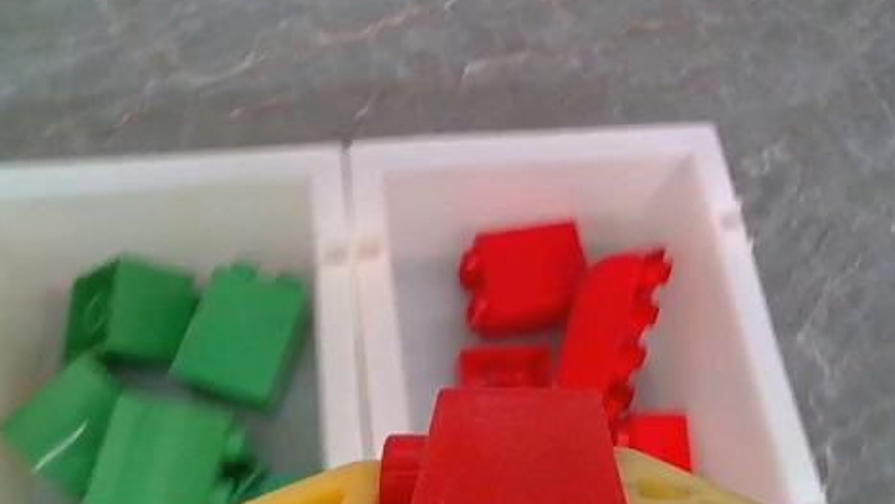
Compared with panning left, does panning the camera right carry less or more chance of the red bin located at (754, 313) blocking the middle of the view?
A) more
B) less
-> A
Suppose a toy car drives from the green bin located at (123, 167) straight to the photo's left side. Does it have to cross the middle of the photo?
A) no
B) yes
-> A
